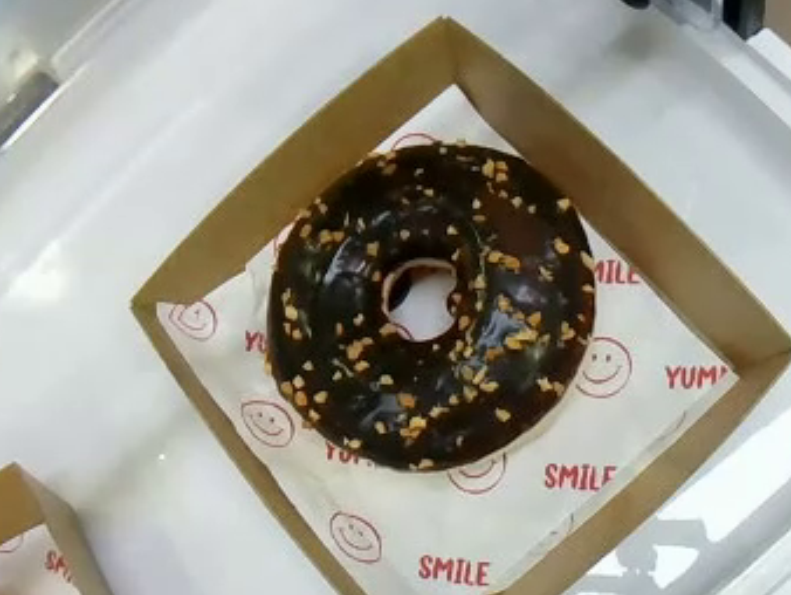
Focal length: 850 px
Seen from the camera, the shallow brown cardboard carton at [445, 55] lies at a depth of 24 cm.
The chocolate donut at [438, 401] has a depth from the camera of 21 cm.
